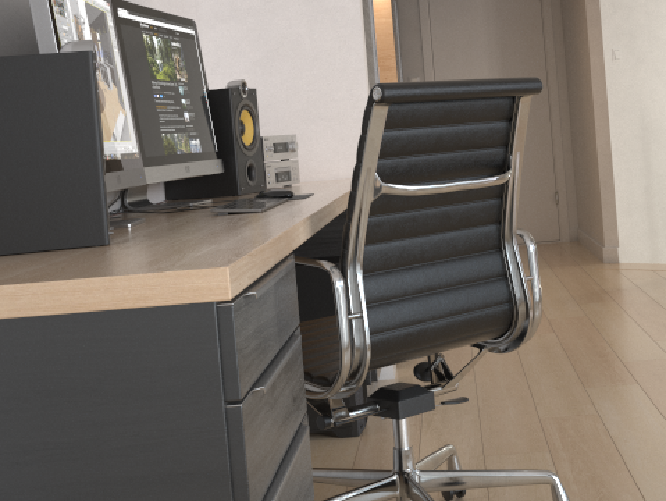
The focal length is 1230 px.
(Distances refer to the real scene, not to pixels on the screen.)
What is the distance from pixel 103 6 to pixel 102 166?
2.95ft

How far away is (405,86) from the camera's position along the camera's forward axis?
2302 mm

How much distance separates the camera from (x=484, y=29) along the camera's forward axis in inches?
352

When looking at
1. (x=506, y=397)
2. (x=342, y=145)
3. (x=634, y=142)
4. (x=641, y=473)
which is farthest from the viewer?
(x=634, y=142)

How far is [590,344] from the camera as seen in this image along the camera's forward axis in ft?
16.0

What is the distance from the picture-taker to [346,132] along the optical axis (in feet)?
14.8

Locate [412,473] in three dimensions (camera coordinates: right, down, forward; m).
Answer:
(0.17, 0.48, 2.68)

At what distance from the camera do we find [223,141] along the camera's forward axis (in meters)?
3.76

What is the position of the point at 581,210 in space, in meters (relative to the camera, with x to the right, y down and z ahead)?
(1.77, -0.28, 8.67)

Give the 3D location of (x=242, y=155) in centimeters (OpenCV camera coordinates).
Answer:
(-27, -29, 379)

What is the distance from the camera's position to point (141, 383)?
157 cm

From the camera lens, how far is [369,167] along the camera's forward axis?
2.34 m

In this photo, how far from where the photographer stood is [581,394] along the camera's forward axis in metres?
4.01

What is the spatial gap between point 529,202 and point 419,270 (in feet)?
21.8

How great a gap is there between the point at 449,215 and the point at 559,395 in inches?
64.9

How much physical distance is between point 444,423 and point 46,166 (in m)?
2.03

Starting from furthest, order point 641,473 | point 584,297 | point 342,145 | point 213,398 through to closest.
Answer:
point 584,297, point 342,145, point 641,473, point 213,398

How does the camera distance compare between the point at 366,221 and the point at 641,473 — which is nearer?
the point at 366,221

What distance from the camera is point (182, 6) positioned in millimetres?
4304

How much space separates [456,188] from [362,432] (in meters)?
1.53

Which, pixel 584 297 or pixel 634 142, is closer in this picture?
pixel 584 297

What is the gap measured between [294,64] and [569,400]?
1.57 m

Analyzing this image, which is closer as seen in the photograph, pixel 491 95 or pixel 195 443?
pixel 195 443
